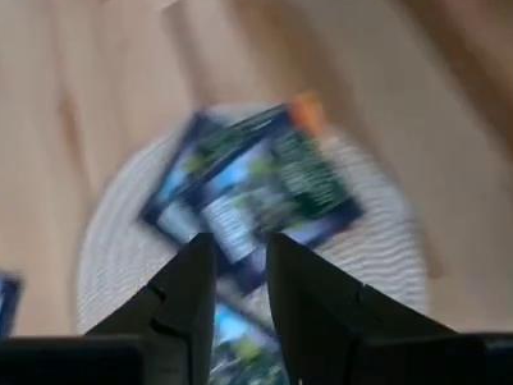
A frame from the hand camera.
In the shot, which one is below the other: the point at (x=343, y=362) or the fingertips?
The point at (x=343, y=362)

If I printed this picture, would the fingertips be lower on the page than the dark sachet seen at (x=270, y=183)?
Yes

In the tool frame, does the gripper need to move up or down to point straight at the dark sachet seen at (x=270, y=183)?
Down

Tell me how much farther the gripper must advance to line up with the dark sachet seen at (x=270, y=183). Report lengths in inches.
3.8in

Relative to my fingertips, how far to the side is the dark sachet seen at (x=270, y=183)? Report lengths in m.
Right by 0.022m

